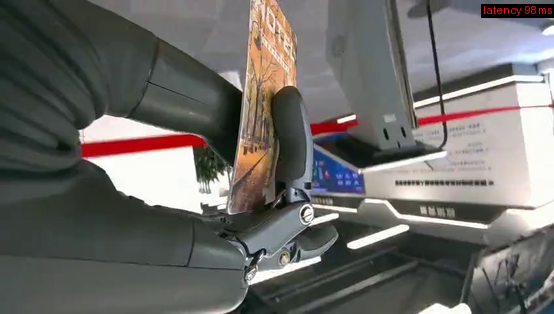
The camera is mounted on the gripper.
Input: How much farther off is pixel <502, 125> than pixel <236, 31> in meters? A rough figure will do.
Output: 2.0 m
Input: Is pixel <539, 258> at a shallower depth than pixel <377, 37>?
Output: No
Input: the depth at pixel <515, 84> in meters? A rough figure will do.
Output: 3.7 m
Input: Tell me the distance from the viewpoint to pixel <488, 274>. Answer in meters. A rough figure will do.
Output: 2.3 m
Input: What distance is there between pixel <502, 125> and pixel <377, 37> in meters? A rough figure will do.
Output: 3.8 m
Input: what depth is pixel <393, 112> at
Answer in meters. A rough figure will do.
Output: 1.2 m
